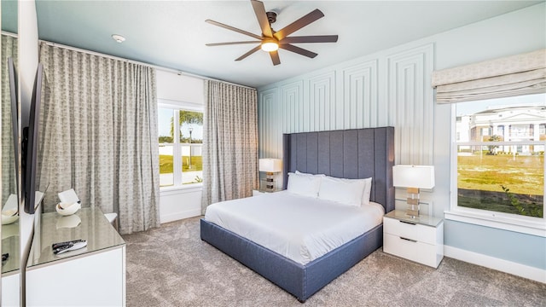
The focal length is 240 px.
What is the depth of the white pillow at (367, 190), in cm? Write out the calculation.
Opposite edges: (367, 177), (366, 204)
Physical size parallel to the image plane ~ 37.8 cm
Apparent size = sqrt((367 - 366)**2 + (204 - 177)**2) = 27 px
Depth = focal length * physical size / apparent size = 240 * 37.8 / 27 = 336.0 cm
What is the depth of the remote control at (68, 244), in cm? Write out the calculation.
Opposite edges: (51, 246), (85, 240)
Physical size parallel to the image plane ~ 22.2 cm
Apparent size = sqrt((85 - 51)**2 + (246 - 240)**2) = 35 px
Depth = focal length * physical size / apparent size = 240 * 22.2 / 35 = 152.2 cm
